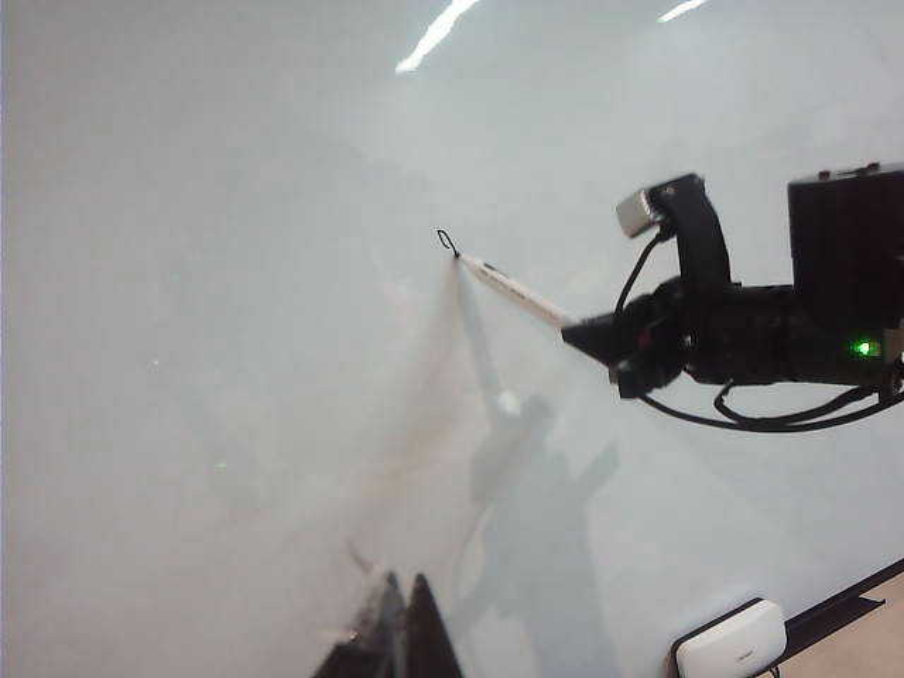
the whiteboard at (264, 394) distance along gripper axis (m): 0.348
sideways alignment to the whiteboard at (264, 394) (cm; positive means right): -14.8
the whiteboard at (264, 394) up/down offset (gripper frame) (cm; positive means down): 19.8
